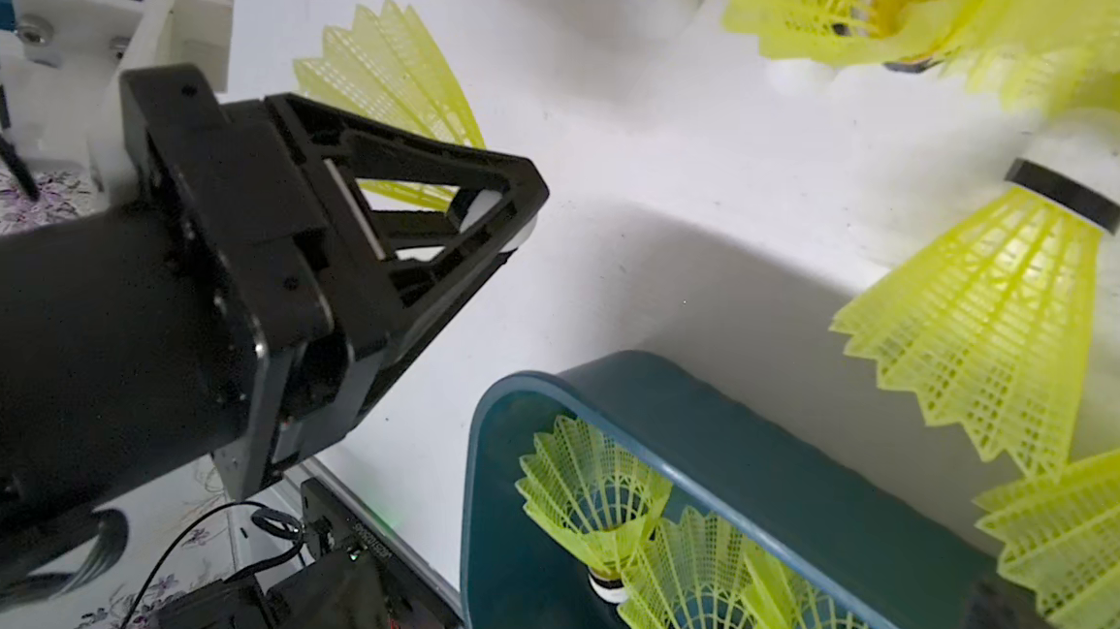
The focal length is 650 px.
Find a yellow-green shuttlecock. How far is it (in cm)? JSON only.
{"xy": [592, 494], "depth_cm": 28.2}
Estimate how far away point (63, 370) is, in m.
0.121
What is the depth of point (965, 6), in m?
0.135
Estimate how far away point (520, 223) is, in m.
0.175
